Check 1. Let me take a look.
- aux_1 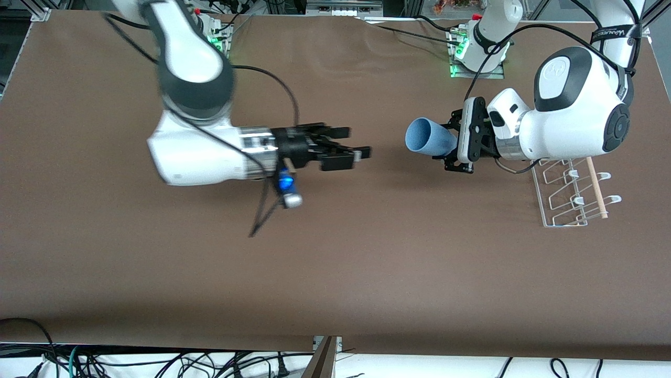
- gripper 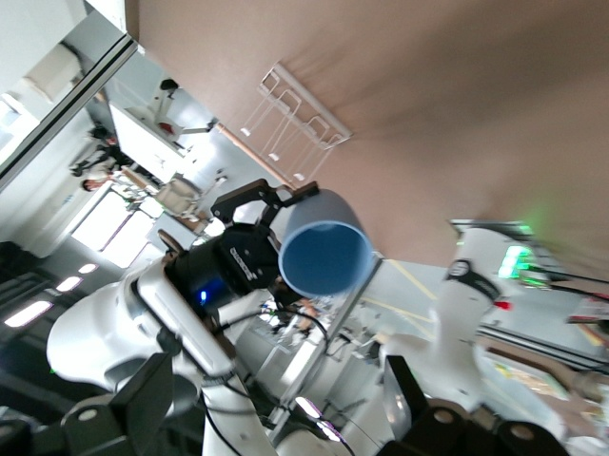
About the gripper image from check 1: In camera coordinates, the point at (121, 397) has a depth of 12 cm.
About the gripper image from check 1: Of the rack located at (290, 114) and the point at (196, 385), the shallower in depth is the point at (196, 385).
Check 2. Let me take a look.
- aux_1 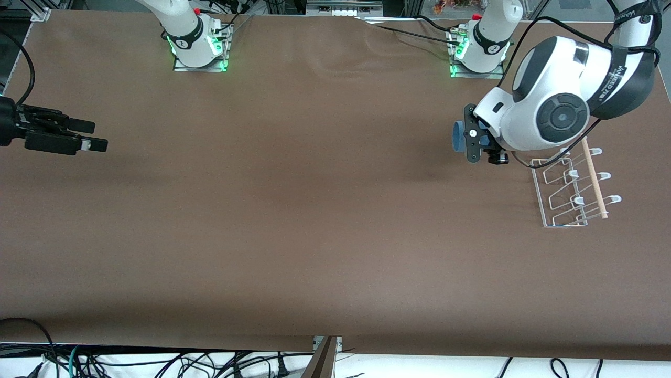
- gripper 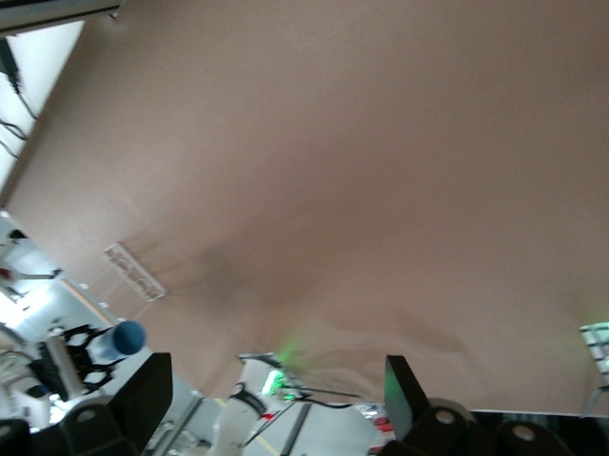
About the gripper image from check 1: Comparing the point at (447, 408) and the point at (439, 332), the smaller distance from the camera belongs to the point at (447, 408).
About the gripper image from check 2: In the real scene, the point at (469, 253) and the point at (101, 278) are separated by 132 cm, point to point.
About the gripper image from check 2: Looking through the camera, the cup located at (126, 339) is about 73 cm away.
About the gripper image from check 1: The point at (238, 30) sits 76 cm from the camera.
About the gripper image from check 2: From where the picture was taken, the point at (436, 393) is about 94 cm away.
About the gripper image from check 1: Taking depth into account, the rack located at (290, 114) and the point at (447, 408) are 88 cm apart.
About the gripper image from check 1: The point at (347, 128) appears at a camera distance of 84 cm.
